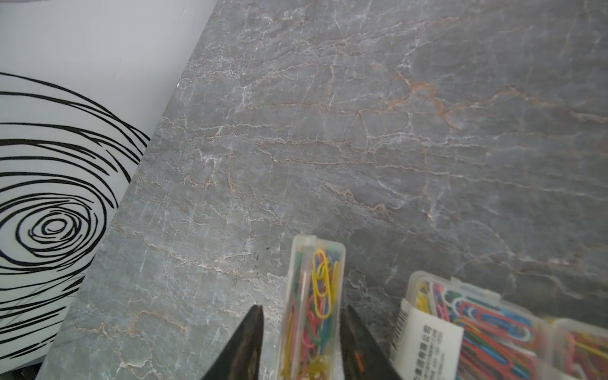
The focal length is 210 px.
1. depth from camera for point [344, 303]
13.3 cm
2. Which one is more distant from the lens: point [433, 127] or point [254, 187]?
point [254, 187]
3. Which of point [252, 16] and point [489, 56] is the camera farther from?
point [252, 16]
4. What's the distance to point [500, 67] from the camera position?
13.0 cm
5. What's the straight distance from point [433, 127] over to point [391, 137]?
2.6 cm
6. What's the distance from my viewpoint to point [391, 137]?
14.6 cm
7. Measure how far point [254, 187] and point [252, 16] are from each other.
18.4 cm
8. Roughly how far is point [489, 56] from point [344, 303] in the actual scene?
17.2 cm
